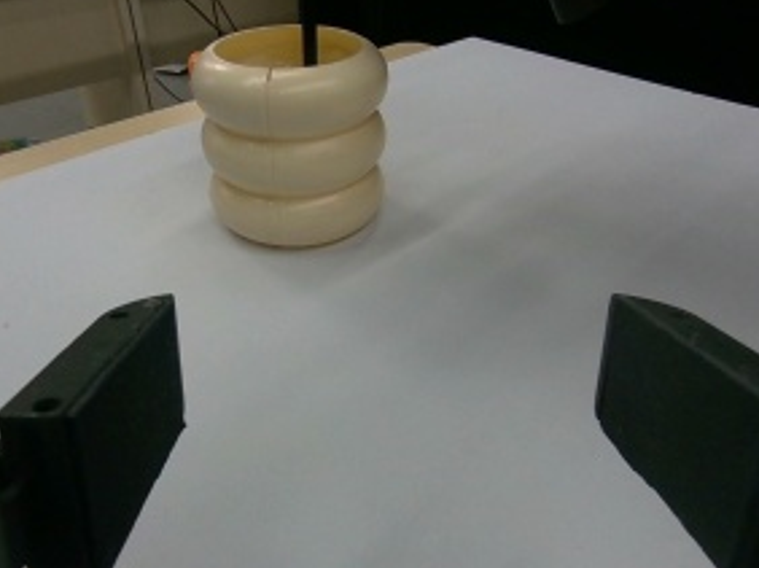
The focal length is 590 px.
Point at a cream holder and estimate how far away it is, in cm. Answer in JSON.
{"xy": [294, 122], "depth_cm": 27.4}
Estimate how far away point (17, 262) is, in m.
0.320
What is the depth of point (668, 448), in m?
0.087
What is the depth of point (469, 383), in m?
0.247
